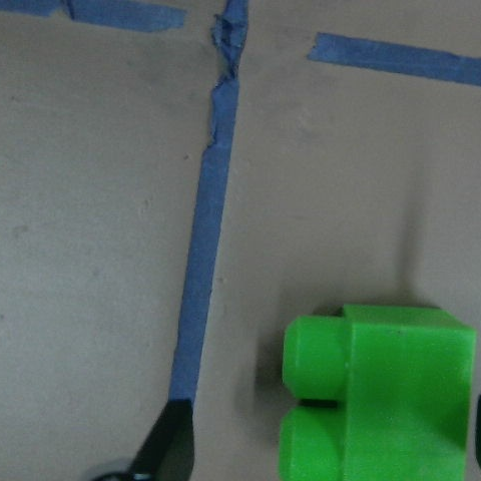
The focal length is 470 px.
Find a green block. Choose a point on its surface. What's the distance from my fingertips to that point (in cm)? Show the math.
Where the fingertips would meet: pixel (331, 408), depth ~ 16.0 cm
Green block: pixel (394, 366), depth ~ 14.0 cm
Ahead = object depth - fingertip depth = 14.0 - 16.0 = -2.0 cm
Right of the fingertips ~ 1.7 cm
Down from the fingertips ~ -2.0 cm
Total distance = sqrt(ahead**2 + right**2 + down**2) = sqrt((-2.0)**2 + 1.7**2 + (-2.0)**2) = 3.3 cm
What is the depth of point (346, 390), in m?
0.143
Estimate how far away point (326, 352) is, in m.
0.145
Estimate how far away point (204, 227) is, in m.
0.170
